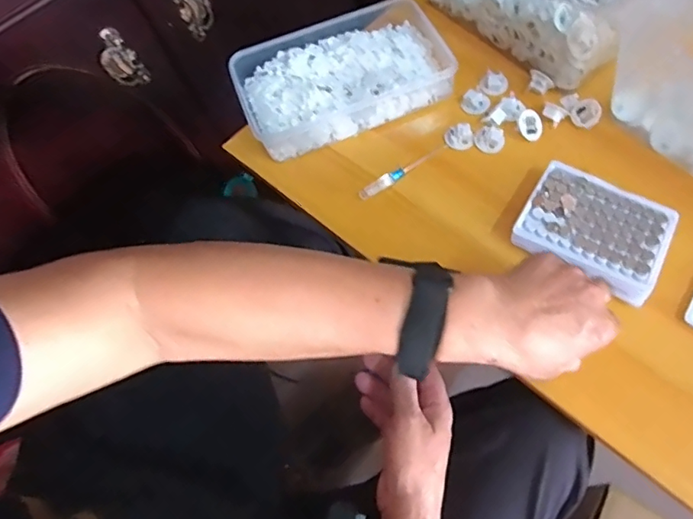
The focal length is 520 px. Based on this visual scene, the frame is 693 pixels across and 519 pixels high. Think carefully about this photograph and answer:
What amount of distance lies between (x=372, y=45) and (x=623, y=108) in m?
0.30

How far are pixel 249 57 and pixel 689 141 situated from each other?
501 mm

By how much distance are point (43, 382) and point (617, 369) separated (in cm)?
45.4

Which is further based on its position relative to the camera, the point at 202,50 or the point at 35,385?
the point at 202,50

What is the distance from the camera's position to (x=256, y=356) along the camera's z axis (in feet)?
1.21

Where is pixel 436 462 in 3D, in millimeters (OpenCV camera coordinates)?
(76, 158, 432)

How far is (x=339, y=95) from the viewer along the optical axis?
1.961ft

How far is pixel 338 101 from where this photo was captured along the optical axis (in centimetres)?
59.3

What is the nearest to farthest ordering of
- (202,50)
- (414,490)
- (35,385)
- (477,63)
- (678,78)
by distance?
(35,385)
(414,490)
(678,78)
(477,63)
(202,50)

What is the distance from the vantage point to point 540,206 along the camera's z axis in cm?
47.4

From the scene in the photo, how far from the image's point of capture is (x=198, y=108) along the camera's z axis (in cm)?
83.9

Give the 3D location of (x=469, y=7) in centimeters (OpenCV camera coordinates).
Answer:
(15.1, -31.0, 58.3)

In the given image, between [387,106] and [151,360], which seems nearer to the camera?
[151,360]

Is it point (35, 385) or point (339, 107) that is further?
point (339, 107)

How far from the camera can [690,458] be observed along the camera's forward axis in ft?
1.39

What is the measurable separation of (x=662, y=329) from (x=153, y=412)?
0.50 metres

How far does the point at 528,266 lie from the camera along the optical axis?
38.3 cm

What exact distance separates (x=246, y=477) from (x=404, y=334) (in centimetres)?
31.9

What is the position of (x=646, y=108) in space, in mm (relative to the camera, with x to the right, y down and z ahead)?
(327, -163, 504)

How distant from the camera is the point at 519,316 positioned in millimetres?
349

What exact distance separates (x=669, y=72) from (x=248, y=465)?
0.62m

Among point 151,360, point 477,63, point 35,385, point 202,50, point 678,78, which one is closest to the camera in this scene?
point 35,385

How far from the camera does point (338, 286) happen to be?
1.134ft
